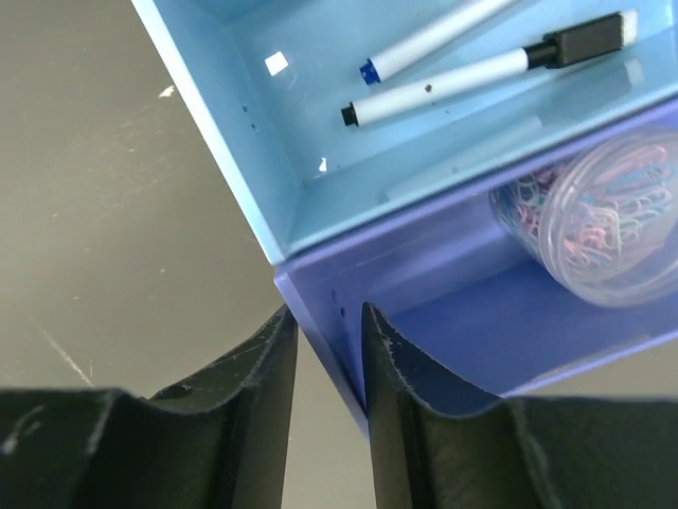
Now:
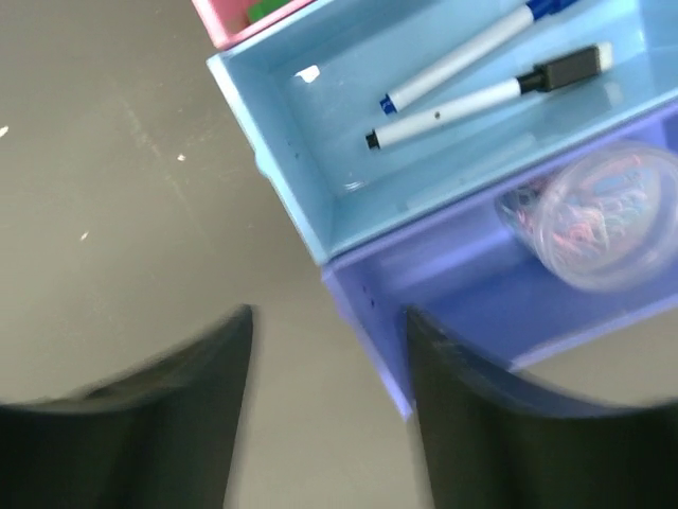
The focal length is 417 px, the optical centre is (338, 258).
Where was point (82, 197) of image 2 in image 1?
out of view
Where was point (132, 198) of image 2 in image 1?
out of view
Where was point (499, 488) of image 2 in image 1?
on the gripper
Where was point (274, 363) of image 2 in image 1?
hidden
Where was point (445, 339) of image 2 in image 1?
on the gripper
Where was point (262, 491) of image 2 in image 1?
out of view
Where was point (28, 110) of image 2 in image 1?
out of view
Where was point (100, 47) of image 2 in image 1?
out of view
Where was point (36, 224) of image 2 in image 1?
out of view
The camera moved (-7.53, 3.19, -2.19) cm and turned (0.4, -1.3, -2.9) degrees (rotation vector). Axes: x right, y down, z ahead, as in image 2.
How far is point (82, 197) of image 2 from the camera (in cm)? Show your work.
Same point in image 1: out of view, so can't triangulate
Depth by eye ≈ 21.8 cm
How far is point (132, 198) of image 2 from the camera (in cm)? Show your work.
Same point in image 1: out of view, so can't triangulate
Depth by eye ≈ 21.7 cm
